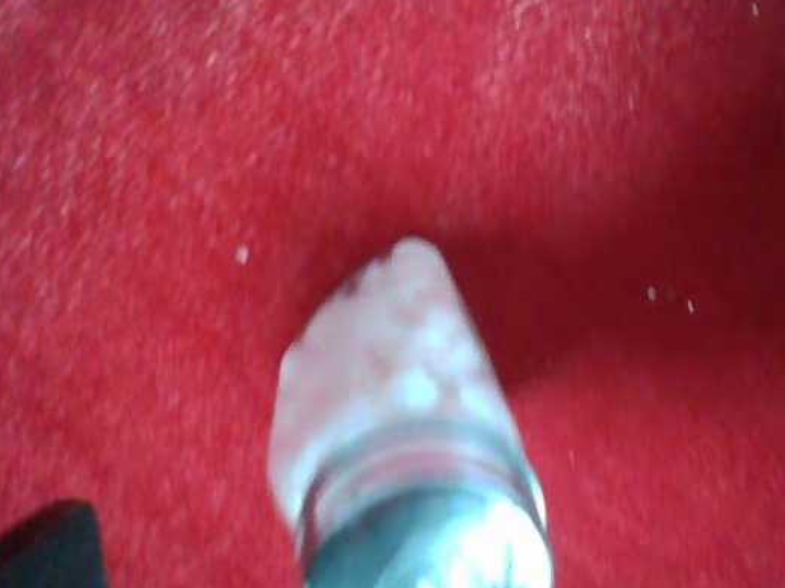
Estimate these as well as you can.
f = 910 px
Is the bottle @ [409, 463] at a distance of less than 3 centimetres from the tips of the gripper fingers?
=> Yes
